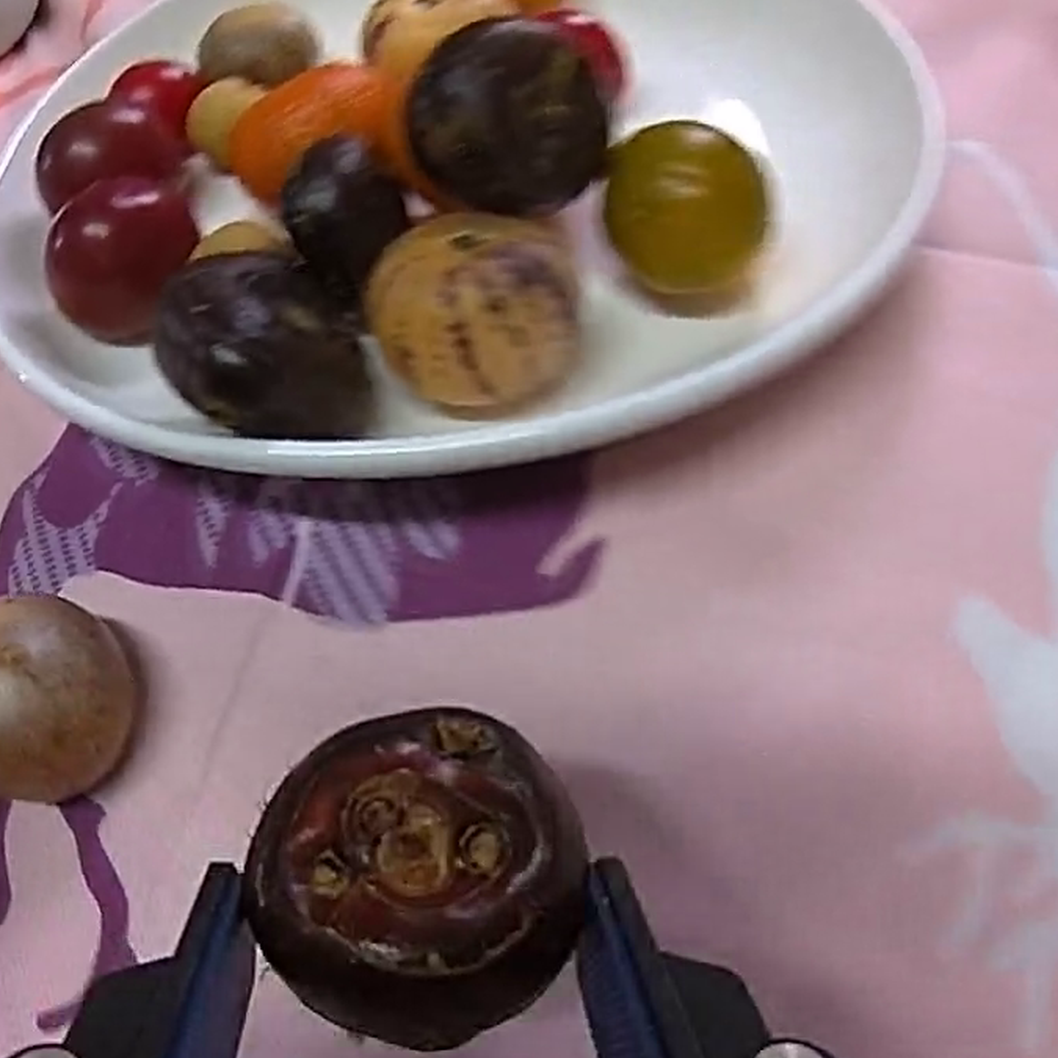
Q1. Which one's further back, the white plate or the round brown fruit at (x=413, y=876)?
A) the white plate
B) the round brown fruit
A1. A) the white plate

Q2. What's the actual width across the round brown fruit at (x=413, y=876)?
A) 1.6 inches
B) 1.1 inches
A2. A) 1.6 inches

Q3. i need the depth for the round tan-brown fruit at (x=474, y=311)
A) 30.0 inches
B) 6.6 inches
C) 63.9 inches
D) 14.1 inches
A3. B) 6.6 inches

